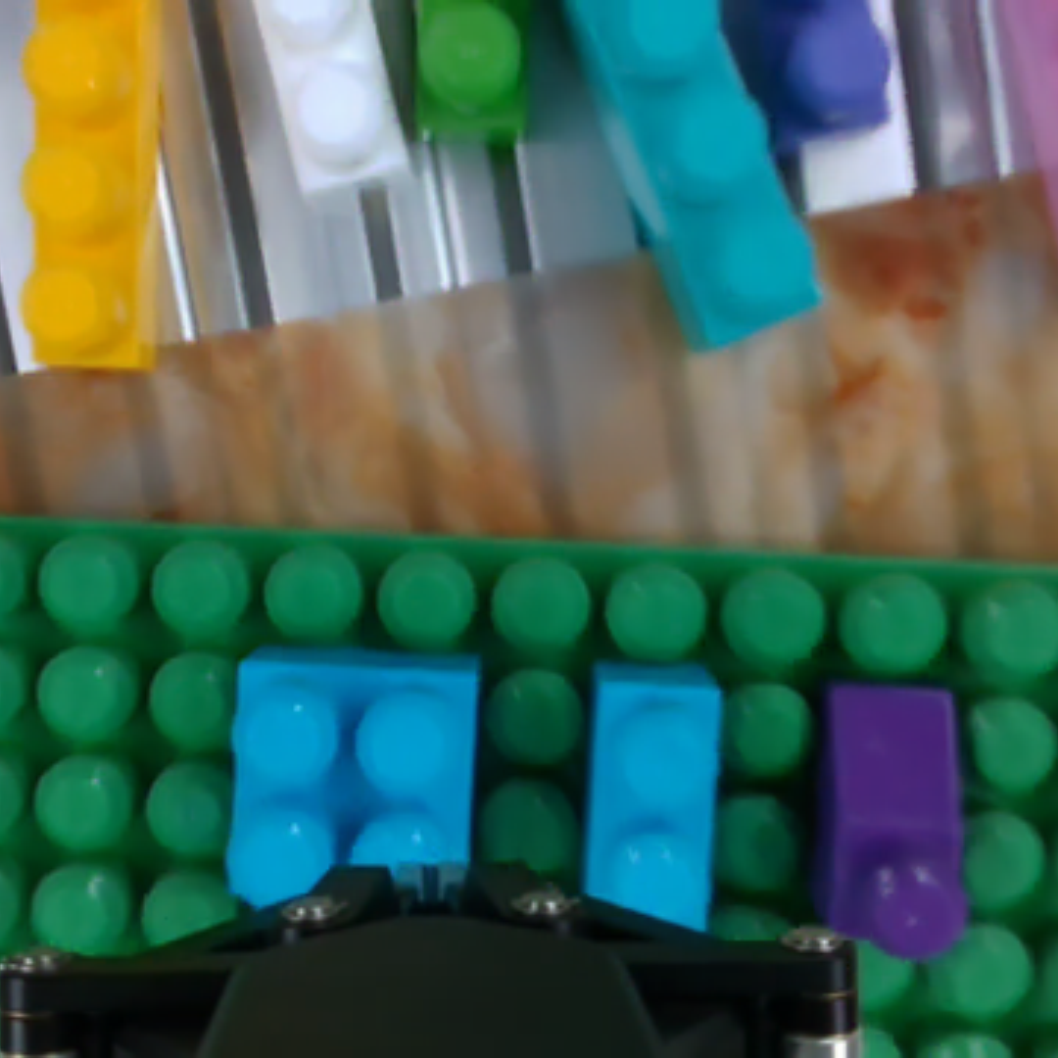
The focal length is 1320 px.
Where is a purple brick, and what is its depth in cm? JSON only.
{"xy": [889, 847], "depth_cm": 34.5}
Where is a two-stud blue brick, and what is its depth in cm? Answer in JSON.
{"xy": [689, 133], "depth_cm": 33.7}
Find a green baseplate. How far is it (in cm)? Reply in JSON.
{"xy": [48, 642], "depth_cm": 38.8}
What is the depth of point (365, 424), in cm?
40.4
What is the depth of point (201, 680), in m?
0.374
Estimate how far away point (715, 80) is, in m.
0.344
